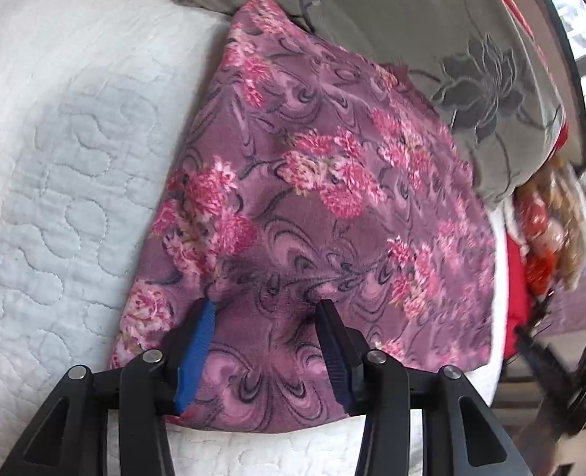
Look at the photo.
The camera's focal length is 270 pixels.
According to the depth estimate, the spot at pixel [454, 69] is 21.9 cm from the camera.
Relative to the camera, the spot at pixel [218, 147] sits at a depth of 12.1 cm.
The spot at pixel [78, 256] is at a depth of 8.8 cm.
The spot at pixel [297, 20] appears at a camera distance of 17.8 cm.
